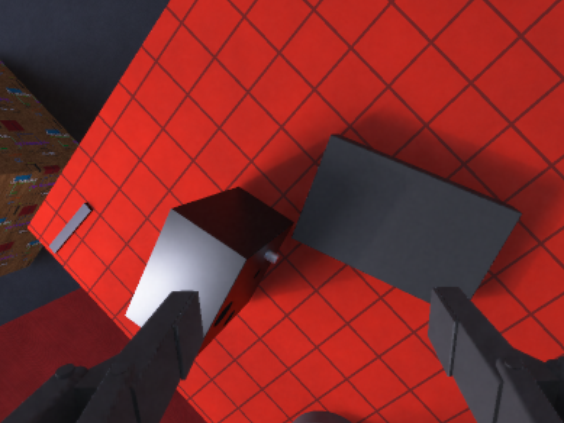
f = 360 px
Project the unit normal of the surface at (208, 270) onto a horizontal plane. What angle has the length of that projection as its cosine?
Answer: 90°
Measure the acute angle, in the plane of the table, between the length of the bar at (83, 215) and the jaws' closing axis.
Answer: 41°
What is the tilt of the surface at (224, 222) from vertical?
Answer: 0°
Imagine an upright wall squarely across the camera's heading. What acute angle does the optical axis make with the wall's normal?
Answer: 66°
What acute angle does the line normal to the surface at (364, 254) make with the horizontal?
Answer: 90°
